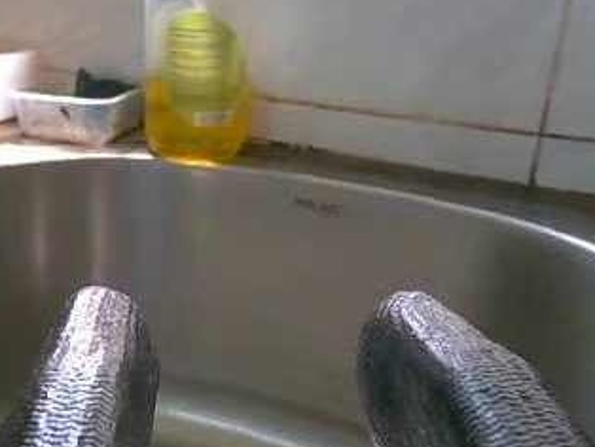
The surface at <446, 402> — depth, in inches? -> 3.1in.
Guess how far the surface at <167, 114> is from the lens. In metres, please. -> 0.516m.
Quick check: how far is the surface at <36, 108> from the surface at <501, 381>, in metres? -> 0.511m.
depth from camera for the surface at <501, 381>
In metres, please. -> 0.079m.
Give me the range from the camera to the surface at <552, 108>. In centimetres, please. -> 49.8cm.
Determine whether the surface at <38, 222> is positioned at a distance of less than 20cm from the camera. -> No.
